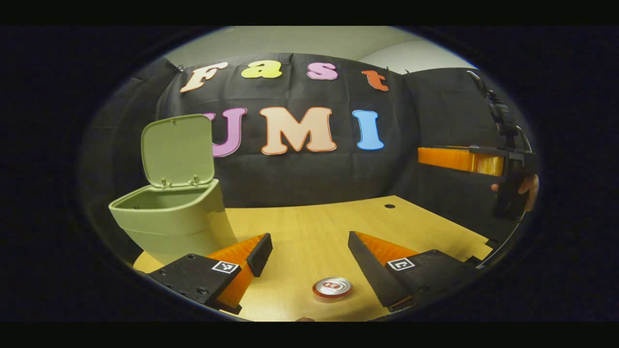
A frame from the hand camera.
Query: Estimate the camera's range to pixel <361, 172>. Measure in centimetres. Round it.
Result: approx. 78 centimetres
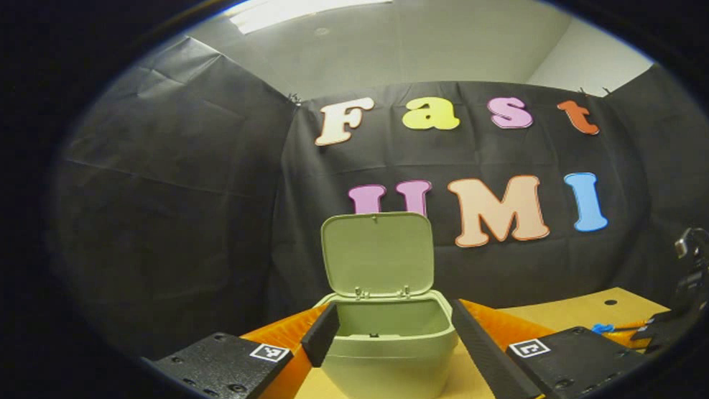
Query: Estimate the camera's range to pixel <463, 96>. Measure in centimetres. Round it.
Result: approx. 86 centimetres
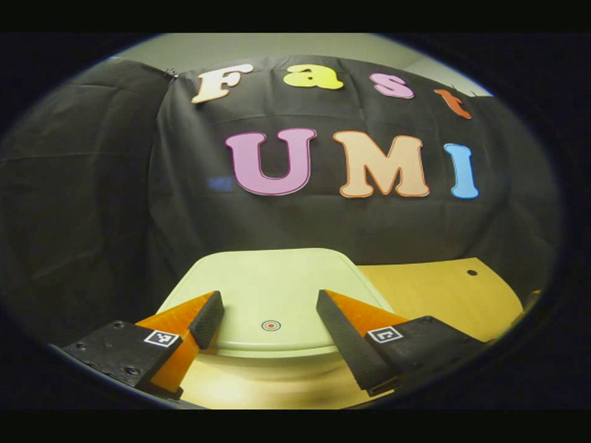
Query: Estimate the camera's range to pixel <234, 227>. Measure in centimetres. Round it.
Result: approx. 76 centimetres
